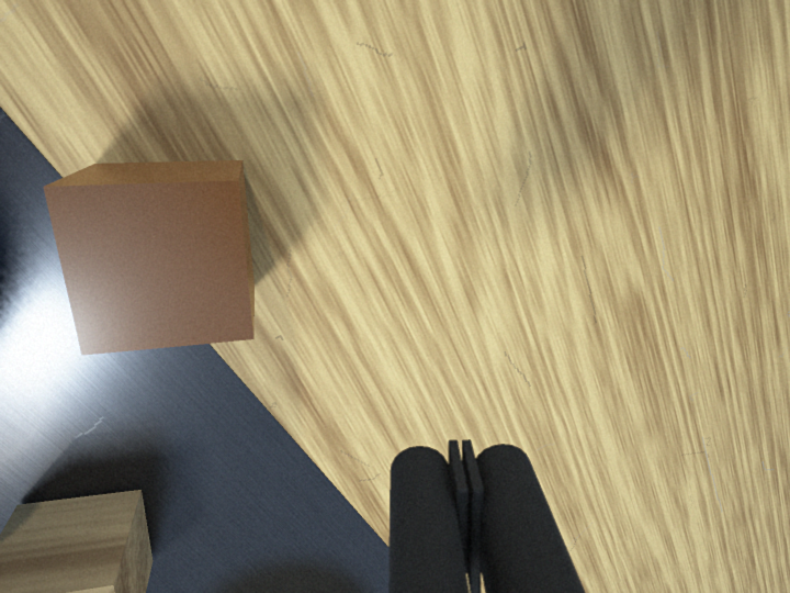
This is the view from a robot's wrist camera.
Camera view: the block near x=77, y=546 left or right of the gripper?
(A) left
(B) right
A
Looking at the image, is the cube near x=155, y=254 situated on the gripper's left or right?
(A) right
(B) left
B
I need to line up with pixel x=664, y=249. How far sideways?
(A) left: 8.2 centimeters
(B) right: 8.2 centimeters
B
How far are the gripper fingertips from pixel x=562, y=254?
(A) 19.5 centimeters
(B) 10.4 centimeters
B
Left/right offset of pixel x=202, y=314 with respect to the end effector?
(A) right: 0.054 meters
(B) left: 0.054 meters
B
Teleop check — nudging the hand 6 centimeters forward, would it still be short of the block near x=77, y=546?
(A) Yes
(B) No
B
